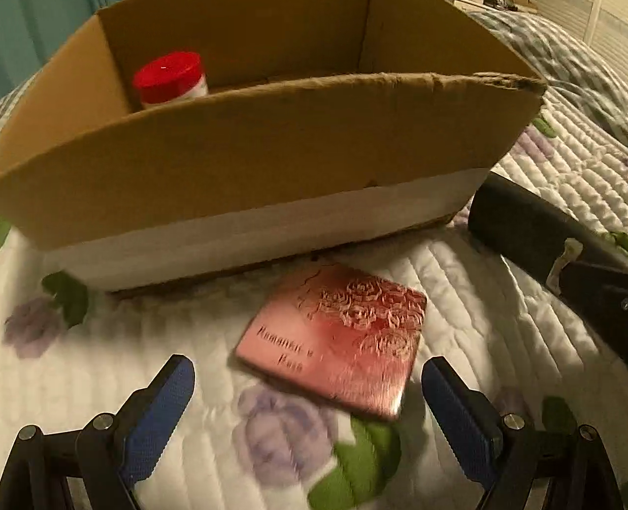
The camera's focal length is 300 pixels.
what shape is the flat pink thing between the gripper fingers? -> roughly square
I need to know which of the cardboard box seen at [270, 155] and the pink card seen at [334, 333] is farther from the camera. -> It would be the pink card.
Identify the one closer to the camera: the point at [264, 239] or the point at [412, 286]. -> Should be the point at [264, 239].
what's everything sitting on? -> a white quilted floral bedspread
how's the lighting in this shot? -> It's dim and a bit warm, with soft shadows around the objects.
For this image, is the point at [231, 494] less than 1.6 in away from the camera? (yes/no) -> No
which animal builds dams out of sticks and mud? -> a beaver
